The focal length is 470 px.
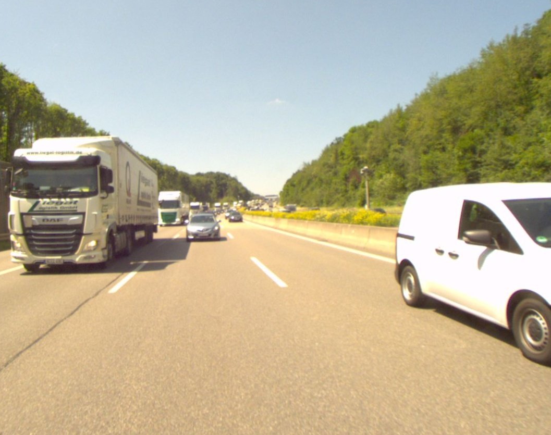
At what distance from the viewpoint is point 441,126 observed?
256 ft

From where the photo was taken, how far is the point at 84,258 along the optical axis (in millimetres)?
11797

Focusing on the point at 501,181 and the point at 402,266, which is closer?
the point at 402,266

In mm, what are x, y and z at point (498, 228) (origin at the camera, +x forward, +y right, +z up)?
(7711, 3190, -176)

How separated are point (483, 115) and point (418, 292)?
73790mm

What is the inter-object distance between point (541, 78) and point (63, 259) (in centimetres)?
6592

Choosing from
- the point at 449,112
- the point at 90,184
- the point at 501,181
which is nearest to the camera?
the point at 90,184

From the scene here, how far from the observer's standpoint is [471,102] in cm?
7575

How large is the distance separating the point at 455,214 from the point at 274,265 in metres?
7.54

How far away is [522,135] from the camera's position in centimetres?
5766

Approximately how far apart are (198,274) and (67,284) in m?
3.29

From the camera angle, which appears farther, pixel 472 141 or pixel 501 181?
pixel 472 141

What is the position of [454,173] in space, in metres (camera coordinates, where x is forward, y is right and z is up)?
(73.01, 24.37, 6.30)

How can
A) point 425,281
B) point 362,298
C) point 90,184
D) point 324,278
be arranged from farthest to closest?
point 90,184
point 324,278
point 362,298
point 425,281

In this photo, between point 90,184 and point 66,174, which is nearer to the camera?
point 66,174

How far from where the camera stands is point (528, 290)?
5469mm

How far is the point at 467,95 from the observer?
7860 cm

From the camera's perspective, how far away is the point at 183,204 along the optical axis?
54.6 meters

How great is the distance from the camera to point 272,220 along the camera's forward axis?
44106mm

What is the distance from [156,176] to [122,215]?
11997mm

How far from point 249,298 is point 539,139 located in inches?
2051

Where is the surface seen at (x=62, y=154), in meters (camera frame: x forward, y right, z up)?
(11.80, -5.71, 1.65)

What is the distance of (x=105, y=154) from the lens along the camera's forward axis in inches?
525
